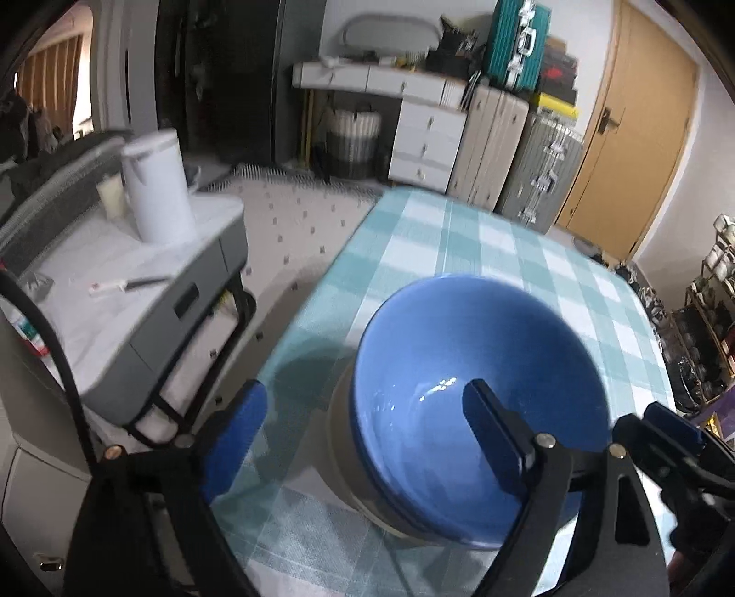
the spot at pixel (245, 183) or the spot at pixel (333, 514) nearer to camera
spot at pixel (333, 514)

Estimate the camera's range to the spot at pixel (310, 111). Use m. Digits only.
1.45

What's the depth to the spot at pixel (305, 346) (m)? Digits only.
0.28

